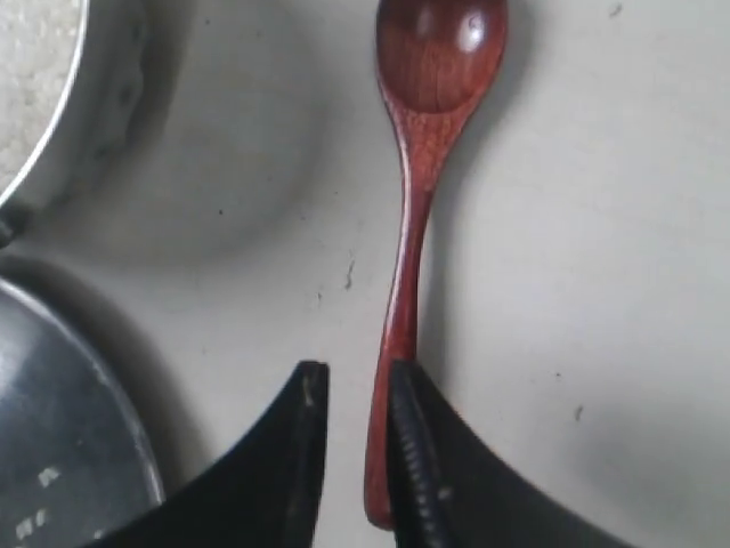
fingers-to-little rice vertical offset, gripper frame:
up by 7 cm
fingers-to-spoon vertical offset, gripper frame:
up by 7 cm
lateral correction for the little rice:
left by 8 cm
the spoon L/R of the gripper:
right
